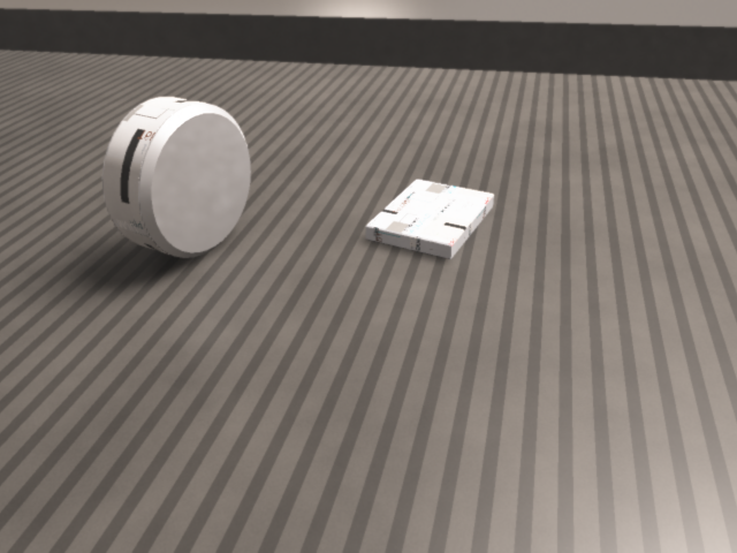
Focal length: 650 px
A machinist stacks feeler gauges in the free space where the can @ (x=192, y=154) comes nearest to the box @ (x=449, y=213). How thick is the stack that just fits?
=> Roughly 7.4 cm
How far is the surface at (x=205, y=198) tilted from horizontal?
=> Roughly 90°
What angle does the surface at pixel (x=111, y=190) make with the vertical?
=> Roughly 11°
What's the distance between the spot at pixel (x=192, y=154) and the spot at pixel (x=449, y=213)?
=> Roughly 15.1 cm
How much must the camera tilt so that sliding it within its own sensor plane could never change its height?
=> Roughly 57°
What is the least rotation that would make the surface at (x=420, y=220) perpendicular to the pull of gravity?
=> Roughly 0°
